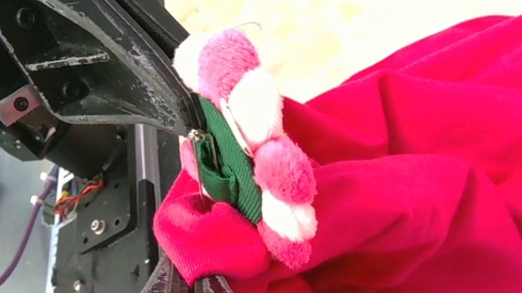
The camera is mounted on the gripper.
fingers to the garment near 477,145 how far
Use cm. Roughly is fine. Write numbers in words.
Sixteen centimetres
